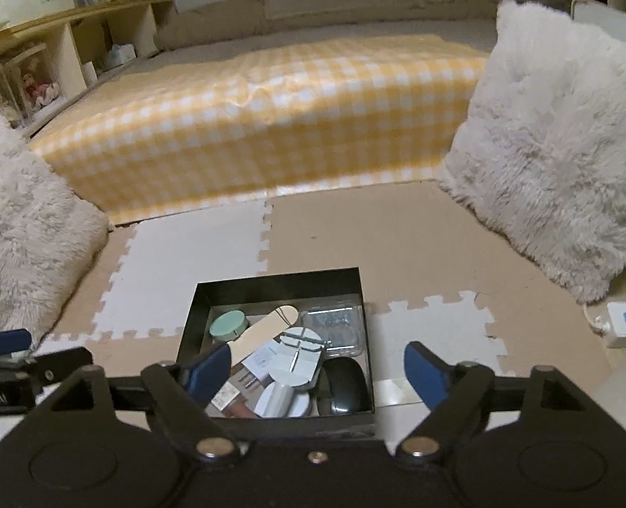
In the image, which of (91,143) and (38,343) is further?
(91,143)

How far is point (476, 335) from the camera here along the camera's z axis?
377 mm

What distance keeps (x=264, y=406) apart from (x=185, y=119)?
17.67 inches

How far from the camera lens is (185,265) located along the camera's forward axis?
1.797 ft

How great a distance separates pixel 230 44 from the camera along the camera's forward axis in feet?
4.086

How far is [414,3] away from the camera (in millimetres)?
1246

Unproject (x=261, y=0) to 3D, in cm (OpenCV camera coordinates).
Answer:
(-25.2, -119.6, 131.7)

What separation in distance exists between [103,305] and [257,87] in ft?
1.441

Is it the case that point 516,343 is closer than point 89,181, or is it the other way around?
point 516,343

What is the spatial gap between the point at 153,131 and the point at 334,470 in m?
0.598

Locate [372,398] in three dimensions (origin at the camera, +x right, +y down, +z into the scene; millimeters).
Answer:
(51, 123, 277)

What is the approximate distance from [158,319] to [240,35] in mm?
1359

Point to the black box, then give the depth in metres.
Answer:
[201, 310], 0.410 metres

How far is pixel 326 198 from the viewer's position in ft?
2.053

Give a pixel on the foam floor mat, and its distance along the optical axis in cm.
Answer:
[407, 235], 52.3 cm

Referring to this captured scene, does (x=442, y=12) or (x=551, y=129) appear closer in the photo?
(x=551, y=129)

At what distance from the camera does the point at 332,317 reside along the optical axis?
422 mm

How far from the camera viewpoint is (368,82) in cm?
49.5

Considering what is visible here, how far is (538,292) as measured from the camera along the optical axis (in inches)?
15.81
